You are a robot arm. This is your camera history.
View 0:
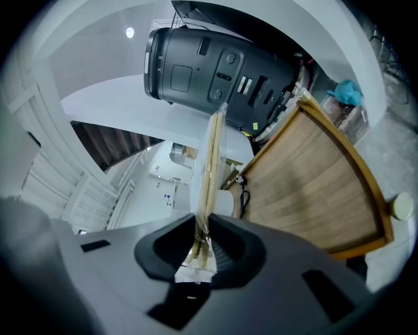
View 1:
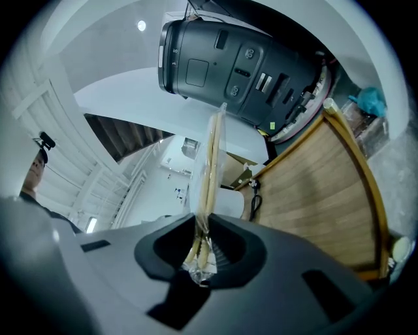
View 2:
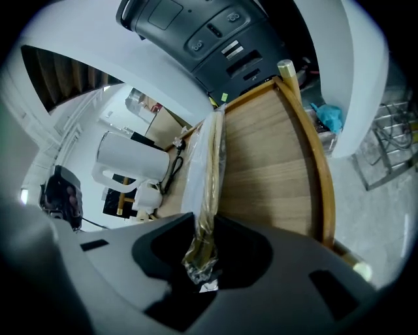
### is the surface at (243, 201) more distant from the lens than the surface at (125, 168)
No.

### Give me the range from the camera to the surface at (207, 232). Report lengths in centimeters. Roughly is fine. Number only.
10

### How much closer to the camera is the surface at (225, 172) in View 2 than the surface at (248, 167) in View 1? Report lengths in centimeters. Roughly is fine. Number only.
50

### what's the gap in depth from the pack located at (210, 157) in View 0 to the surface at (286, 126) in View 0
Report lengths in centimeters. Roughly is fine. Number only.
8

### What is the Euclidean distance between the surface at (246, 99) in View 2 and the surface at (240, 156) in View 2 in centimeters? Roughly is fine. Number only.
12

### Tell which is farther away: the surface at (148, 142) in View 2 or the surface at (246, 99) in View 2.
surface at (148, 142) in View 2

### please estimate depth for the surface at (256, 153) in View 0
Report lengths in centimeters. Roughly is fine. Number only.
79

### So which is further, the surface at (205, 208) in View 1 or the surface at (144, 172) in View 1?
surface at (144, 172) in View 1

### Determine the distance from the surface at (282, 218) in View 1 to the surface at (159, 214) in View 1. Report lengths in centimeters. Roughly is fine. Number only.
320

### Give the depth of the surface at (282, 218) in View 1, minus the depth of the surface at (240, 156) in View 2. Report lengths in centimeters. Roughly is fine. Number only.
4

